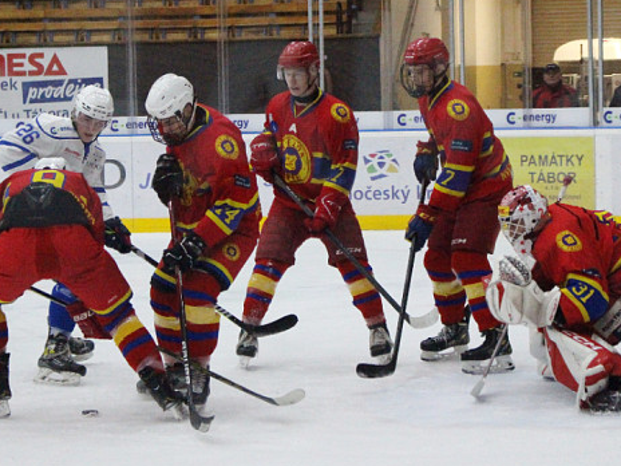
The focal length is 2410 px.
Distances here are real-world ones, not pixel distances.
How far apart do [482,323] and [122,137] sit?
28.4ft

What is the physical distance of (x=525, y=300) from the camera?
7.04 m

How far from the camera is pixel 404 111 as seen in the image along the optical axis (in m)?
17.6

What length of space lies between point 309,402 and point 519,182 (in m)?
8.67

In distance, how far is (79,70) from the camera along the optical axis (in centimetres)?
1866

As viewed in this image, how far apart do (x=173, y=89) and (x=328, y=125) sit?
1.52 m

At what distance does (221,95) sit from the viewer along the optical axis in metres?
18.4

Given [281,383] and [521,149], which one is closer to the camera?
[281,383]

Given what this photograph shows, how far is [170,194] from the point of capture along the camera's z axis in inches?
295

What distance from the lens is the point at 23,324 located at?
10654mm

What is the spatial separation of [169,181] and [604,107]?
9772 millimetres

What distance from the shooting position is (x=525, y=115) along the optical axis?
17310 mm

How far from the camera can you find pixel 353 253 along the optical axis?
29.0 ft

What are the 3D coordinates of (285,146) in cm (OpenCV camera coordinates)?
(-9, -32, 896)

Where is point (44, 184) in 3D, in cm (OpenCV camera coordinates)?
(-75, -14, 675)

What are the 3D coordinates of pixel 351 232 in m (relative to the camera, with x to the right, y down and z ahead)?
(0.15, 0.00, 8.91)

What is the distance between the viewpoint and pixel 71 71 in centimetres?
1866

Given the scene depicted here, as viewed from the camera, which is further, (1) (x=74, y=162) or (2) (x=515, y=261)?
(1) (x=74, y=162)

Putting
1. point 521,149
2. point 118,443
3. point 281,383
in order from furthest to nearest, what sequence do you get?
point 521,149
point 281,383
point 118,443

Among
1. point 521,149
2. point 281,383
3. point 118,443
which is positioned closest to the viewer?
point 118,443

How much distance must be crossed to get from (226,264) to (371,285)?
4.90ft

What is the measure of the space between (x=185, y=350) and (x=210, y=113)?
3.08 ft
